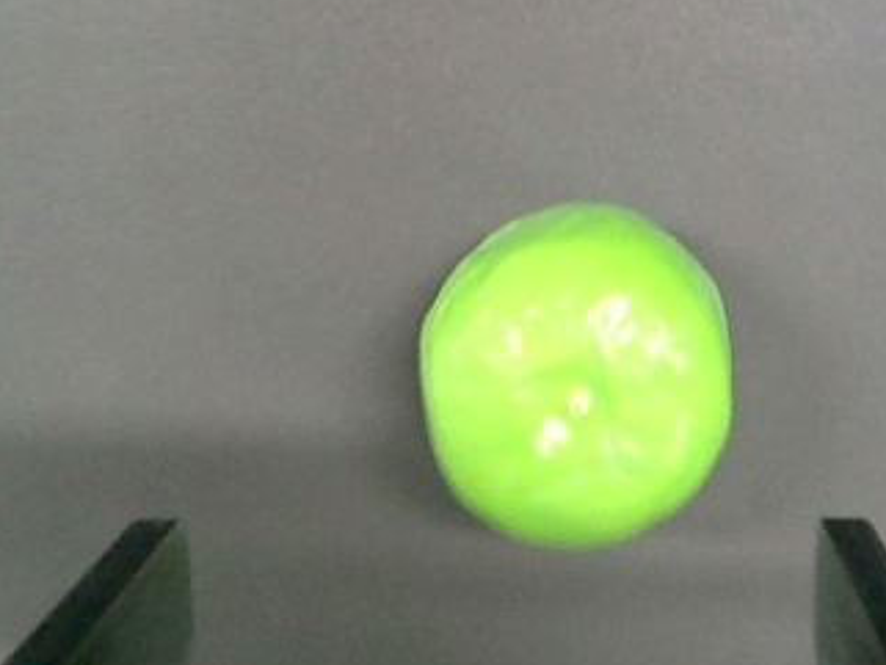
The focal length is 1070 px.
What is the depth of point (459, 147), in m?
0.289
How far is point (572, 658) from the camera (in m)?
0.291
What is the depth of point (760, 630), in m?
0.291
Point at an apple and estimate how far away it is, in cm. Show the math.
Pixel: (578, 373)
Edge pixels: (552, 209), (601, 547)
Size in the image = sqrt((601 - 552)**2 + (547 - 209)**2) = 342 px
True size ~ 7.7 cm
Depth = focal length * true size / size in the image = 1070 * 7.7 / 342 = 24.1 cm
